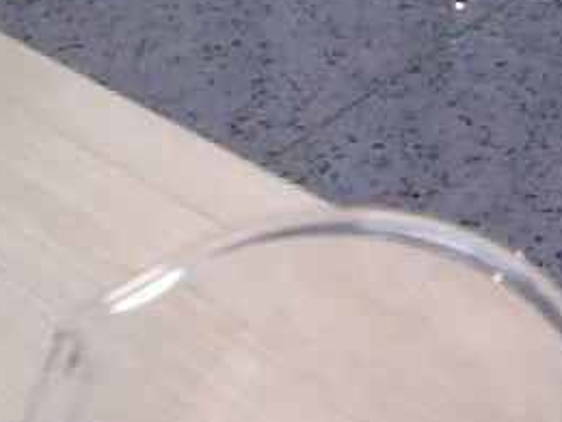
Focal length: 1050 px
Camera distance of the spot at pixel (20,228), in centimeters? 20.8 centimeters
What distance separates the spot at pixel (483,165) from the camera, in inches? 9.4 inches
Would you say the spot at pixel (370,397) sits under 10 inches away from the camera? yes
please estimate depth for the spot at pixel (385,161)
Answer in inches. 9.6 inches
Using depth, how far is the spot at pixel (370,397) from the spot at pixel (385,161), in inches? 4.6 inches
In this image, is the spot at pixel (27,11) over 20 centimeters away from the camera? yes
